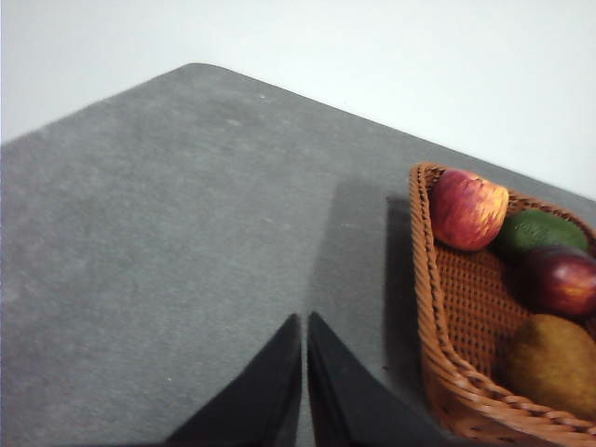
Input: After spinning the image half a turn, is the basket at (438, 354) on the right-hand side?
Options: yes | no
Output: no
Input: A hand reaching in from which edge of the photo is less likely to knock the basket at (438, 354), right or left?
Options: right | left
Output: left
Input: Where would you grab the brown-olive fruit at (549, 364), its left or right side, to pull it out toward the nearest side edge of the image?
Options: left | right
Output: right
